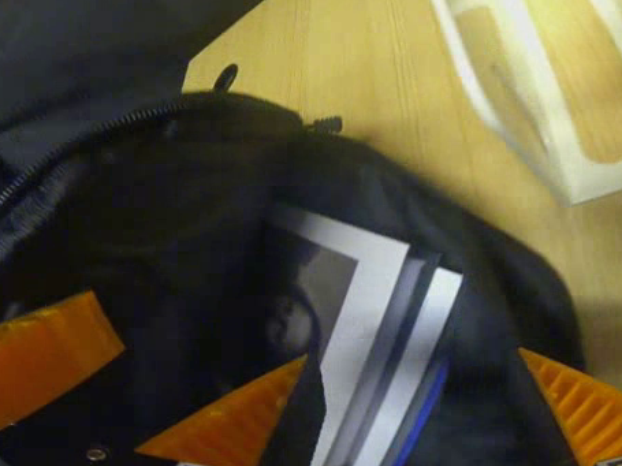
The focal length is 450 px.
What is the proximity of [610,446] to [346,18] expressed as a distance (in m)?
0.444

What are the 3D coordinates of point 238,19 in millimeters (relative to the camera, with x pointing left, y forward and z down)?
(130, 613, -373)

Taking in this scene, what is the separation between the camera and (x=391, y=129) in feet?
1.025

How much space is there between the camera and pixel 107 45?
63.5 centimetres

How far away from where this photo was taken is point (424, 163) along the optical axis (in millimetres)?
287

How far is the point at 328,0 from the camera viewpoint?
0.430 metres

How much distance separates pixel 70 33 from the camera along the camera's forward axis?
0.583 metres

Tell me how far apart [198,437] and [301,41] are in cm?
46.1

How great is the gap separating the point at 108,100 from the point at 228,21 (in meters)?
0.358

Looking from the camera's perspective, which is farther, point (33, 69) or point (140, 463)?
point (33, 69)

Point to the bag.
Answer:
(166, 189)

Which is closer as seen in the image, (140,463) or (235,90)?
(140,463)

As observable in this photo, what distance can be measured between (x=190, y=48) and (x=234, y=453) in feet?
2.450

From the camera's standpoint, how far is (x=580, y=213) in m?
0.214

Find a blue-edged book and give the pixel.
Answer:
(418,386)

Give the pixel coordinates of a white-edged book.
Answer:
(356, 325)

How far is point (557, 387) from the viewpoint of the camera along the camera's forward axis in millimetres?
100

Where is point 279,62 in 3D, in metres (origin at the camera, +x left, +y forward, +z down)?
(0.043, 0.469, -0.219)

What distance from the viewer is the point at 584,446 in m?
0.071
